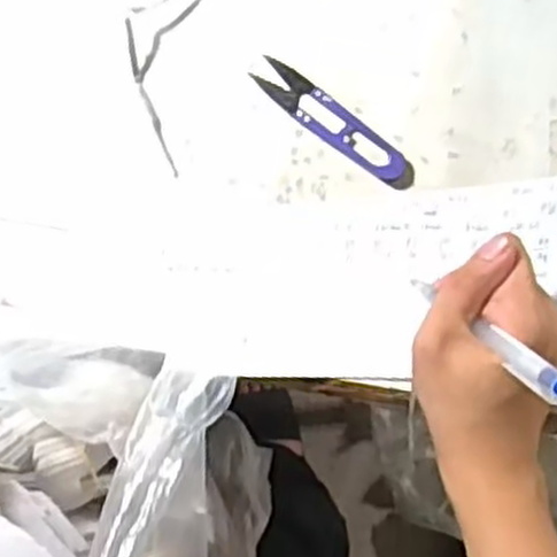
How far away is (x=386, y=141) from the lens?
514mm

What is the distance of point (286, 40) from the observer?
52.2 cm

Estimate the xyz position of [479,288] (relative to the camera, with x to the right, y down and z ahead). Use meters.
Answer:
(0.099, 0.005, 0.434)

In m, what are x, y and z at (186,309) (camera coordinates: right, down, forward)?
(-0.050, 0.017, 0.490)

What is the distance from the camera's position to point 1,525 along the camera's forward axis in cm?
33.6

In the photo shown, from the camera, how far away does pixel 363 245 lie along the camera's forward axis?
0.505 metres

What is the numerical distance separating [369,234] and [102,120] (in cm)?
16.4

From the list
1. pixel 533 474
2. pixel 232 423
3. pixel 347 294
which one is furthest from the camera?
pixel 232 423

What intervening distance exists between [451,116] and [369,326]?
0.134 metres

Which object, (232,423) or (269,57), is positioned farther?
(232,423)

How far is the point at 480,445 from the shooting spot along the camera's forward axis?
43.4 cm

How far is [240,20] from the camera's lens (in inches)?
20.50

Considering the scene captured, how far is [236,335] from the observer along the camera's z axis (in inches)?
19.14

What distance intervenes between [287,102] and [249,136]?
3.0cm

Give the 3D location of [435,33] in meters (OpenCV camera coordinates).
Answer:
(0.094, -0.145, 0.527)

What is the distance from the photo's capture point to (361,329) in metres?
0.491

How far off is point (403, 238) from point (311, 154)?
71mm

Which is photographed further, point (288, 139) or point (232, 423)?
point (232, 423)

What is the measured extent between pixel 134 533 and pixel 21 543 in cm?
4.5

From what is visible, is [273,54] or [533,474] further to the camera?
[273,54]

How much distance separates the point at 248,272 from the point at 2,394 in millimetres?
147

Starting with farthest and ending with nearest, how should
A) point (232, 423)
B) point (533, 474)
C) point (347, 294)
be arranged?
1. point (232, 423)
2. point (347, 294)
3. point (533, 474)

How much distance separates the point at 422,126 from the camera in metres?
0.517
